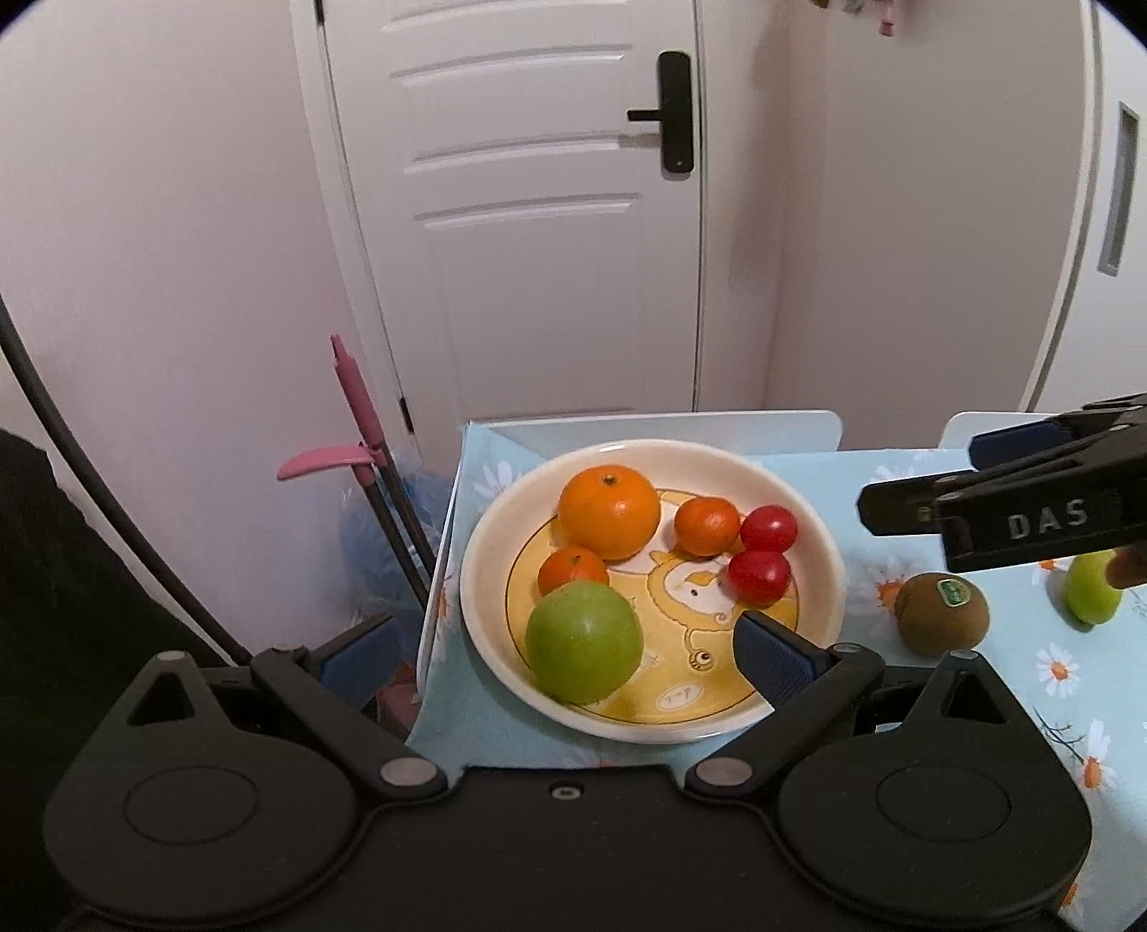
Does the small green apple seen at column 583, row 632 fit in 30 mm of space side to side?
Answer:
No
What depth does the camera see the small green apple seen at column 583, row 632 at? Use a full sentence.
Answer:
From the lens, the small green apple seen at column 583, row 632 is about 218 mm away.
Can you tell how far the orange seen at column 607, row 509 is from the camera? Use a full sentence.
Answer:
Seen from the camera, the orange seen at column 607, row 509 lies at a depth of 286 mm.
